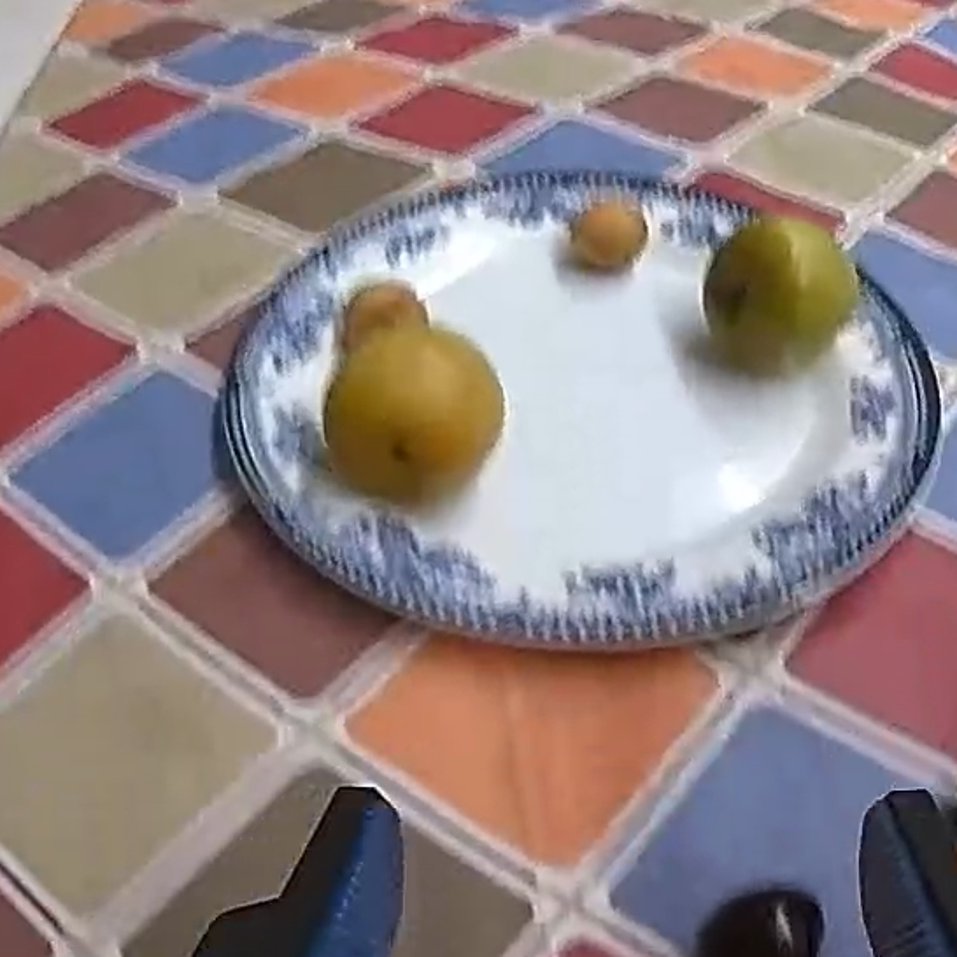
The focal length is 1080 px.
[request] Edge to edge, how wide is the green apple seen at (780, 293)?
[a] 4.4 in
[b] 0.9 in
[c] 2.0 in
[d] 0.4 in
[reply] c
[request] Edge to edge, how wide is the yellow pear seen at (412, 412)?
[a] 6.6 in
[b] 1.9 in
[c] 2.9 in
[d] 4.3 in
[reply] b
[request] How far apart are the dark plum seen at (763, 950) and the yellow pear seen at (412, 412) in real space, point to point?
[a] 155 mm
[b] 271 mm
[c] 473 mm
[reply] a
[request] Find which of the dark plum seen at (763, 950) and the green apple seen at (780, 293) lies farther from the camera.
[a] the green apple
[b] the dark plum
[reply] a
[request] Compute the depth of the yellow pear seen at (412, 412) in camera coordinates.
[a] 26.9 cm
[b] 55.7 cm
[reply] a
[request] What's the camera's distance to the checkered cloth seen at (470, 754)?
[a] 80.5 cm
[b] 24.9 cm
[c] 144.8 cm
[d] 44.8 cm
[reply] b
